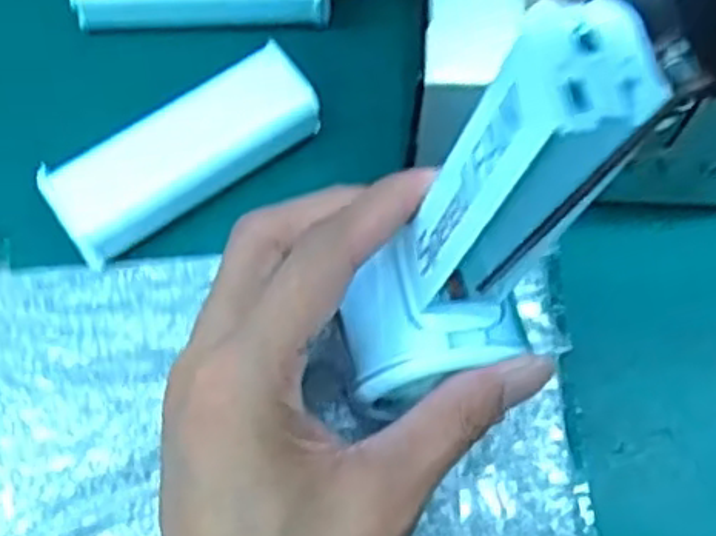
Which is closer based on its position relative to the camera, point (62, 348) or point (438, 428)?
point (438, 428)

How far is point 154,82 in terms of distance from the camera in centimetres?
43.4

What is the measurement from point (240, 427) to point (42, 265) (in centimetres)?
13.8

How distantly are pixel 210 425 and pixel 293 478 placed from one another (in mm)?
26

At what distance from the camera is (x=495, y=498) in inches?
11.84

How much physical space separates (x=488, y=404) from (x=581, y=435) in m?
0.067

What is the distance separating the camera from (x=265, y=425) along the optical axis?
0.770 ft

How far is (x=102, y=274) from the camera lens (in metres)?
0.327

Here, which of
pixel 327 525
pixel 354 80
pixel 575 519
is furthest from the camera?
pixel 354 80

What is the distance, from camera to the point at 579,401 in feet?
1.032

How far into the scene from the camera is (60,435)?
0.992 feet

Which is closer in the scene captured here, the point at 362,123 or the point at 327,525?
the point at 327,525

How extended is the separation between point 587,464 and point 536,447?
1.8 centimetres

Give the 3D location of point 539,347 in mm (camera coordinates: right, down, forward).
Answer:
(64, 28, 321)

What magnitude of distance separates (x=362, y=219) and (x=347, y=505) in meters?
0.078

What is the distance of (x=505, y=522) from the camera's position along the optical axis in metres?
0.298

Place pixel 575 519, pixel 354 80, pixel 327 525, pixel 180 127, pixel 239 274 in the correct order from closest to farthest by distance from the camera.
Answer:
pixel 327 525
pixel 239 274
pixel 575 519
pixel 180 127
pixel 354 80

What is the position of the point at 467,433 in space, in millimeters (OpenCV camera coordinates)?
(31, 47, 255)

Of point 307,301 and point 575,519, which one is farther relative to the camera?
point 575,519

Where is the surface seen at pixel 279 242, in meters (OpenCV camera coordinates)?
(-0.024, -0.008, 0.275)

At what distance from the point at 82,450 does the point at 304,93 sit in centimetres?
15.1

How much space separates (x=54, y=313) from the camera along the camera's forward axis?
0.322 metres

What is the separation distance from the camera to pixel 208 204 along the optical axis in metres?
0.343
